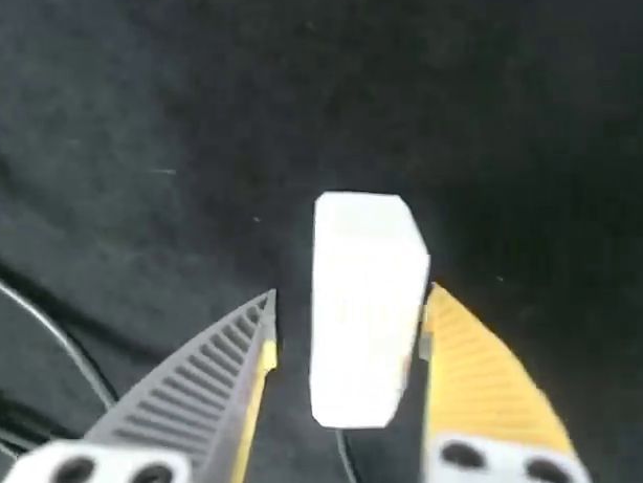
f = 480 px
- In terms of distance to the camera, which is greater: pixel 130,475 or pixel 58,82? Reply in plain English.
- It would be pixel 58,82.
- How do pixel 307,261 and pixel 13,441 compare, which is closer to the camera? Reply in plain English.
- It's pixel 307,261.
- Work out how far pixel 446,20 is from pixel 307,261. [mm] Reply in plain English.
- Close to 64 mm.
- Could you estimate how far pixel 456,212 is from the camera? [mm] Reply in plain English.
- Estimated at 117 mm.
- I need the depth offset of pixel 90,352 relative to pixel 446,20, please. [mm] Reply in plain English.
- That's about 36 mm.
